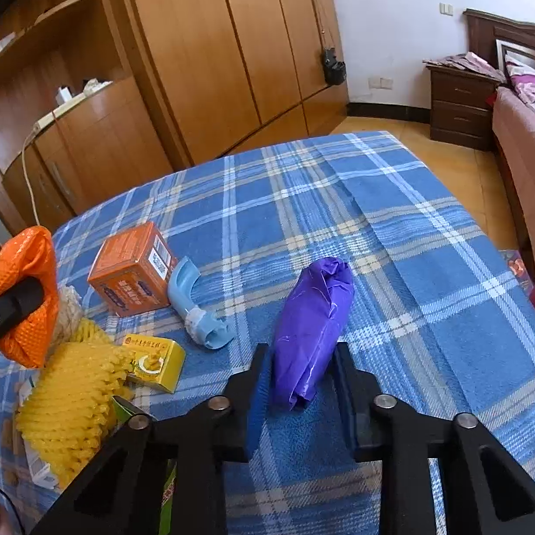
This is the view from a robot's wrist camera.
**Question:** gripper aperture needed for the purple bag at (314, 315)? Report lengths in mm.
**Answer:** 29mm

**Question:** how far away is the purple bag at (314, 315) from the camera in this shot
Report lengths in mm.
**Answer:** 118mm

**Question:** Report the point-to-point distance between the blue plaid cloth at (450, 334) and the nightstand at (462, 115). Report lengths in mm.
**Answer:** 1721mm

**Question:** Tell me how far into the scene the blue plaid cloth at (450, 334) sits, measured from the camera. Report lengths in mm.
**Answer:** 124mm

